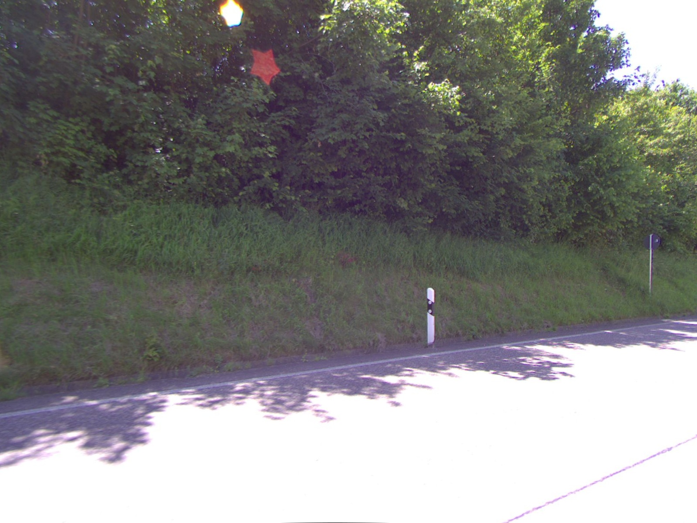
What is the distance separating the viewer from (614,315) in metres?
14.0

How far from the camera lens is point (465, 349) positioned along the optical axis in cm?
762

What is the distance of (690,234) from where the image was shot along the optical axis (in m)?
23.9

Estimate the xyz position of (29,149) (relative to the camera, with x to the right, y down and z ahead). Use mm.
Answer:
(-5871, -1975, 7759)

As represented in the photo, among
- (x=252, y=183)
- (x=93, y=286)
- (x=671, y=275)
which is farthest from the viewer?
(x=671, y=275)

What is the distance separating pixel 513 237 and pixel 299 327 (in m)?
10.0

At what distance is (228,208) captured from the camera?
907 cm

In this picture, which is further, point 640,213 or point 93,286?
point 640,213

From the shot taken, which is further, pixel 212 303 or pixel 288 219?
pixel 288 219

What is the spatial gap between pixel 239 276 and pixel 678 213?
82.6 feet

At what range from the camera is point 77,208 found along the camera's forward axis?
298 inches

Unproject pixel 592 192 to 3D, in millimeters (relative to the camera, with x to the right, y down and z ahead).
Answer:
(9132, -2479, 16357)

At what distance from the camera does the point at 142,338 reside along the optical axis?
19.6 ft

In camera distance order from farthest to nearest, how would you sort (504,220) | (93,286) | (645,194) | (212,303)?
(645,194) → (504,220) → (212,303) → (93,286)

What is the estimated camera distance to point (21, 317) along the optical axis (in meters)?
5.51

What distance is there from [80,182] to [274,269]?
13.7 feet

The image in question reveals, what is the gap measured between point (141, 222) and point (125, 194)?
1.22 metres

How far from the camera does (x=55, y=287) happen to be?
604 centimetres

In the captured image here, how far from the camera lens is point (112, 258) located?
696 cm

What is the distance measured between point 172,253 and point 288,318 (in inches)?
90.0

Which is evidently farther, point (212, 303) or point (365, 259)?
point (365, 259)

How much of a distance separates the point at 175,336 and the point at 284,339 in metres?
1.76

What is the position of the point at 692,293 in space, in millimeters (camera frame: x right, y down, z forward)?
(14925, 1364, 18996)
